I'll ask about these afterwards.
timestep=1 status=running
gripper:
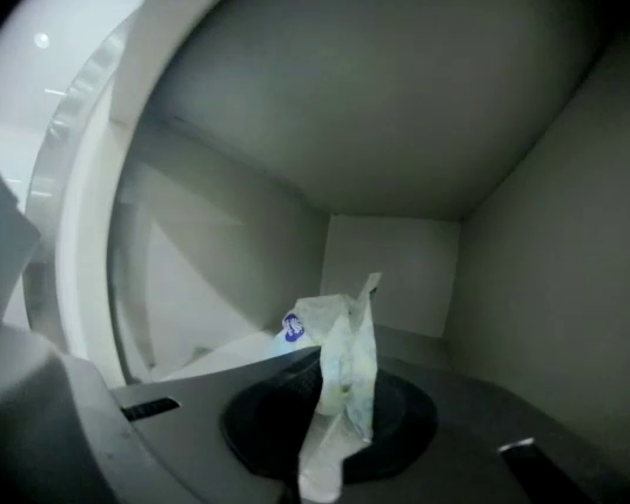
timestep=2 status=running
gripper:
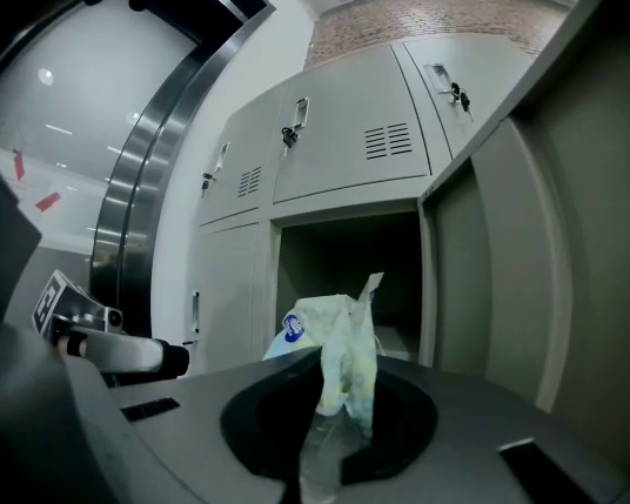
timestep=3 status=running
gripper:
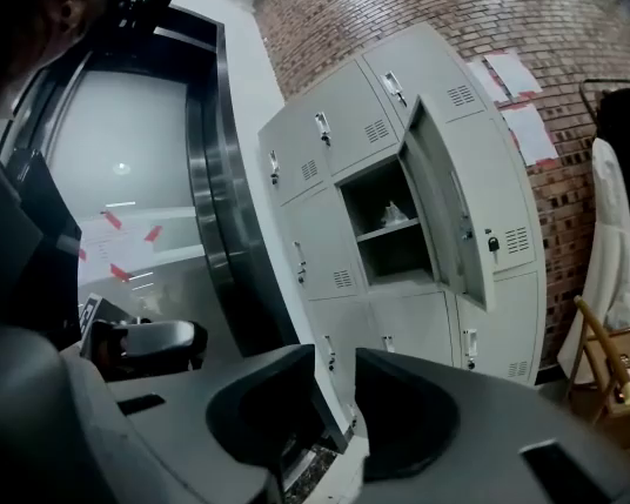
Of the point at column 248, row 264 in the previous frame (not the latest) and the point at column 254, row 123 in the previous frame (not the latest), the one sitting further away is the point at column 254, row 123 in the previous frame (not the latest).
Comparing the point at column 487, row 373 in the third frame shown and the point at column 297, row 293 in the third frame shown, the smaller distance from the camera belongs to the point at column 487, row 373 in the third frame shown.
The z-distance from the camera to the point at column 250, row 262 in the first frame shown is 9.5 inches.
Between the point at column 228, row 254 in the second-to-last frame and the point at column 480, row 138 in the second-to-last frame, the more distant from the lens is the point at column 228, row 254 in the second-to-last frame.
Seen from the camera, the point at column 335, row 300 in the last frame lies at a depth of 28.3 inches.
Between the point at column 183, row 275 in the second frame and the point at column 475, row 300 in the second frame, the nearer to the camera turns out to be the point at column 475, row 300 in the second frame.
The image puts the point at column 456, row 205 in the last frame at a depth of 10.9 inches.
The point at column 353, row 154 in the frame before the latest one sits 10.2 inches from the camera.
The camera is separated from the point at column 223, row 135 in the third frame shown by 28.8 inches.
